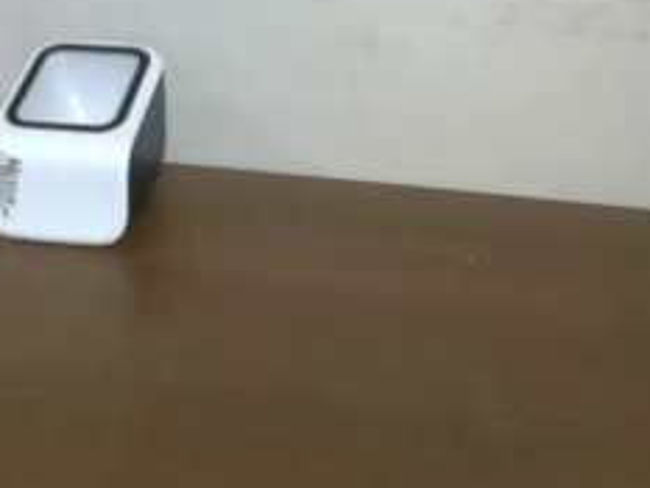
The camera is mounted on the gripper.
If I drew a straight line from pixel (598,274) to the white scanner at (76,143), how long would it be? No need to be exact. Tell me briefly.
~31cm
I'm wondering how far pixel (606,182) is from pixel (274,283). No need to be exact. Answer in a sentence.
I'd say 25cm.
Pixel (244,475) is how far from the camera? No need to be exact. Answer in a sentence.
Its depth is about 36cm.
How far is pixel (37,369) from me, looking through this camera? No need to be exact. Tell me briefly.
Depth: 43cm.
